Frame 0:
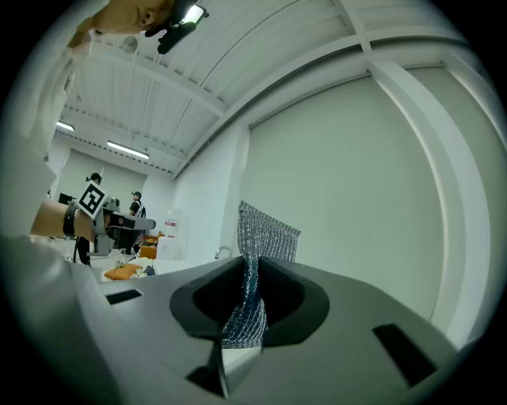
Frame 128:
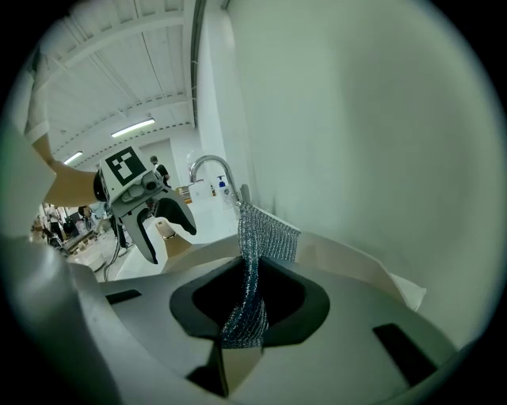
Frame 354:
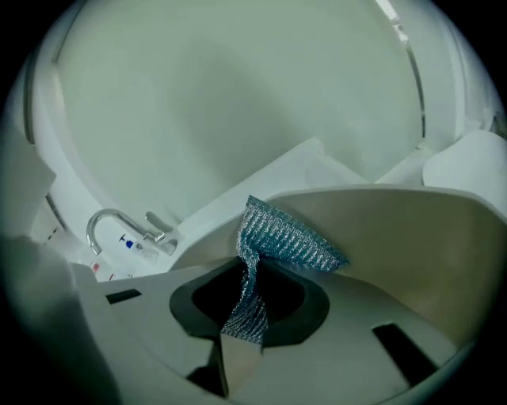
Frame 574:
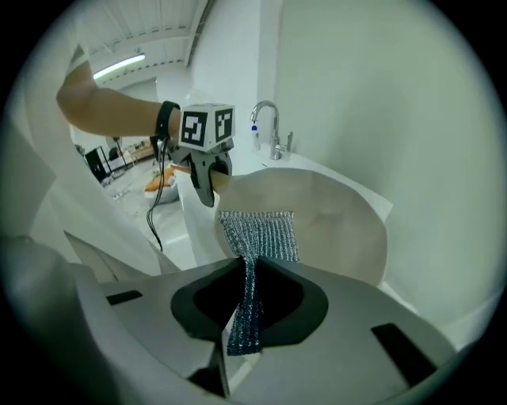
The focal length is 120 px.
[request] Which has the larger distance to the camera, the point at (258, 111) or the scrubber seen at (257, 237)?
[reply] the point at (258, 111)
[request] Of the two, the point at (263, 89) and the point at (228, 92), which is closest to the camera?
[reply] the point at (263, 89)
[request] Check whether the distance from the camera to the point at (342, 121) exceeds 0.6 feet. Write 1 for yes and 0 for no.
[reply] 1
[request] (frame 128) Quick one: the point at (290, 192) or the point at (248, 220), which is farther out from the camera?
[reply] the point at (290, 192)
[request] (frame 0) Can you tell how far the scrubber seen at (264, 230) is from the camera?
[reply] approximately 0.4 feet
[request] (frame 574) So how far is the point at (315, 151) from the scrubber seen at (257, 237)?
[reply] approximately 2.0 feet
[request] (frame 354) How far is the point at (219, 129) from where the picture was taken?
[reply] approximately 1.0 feet
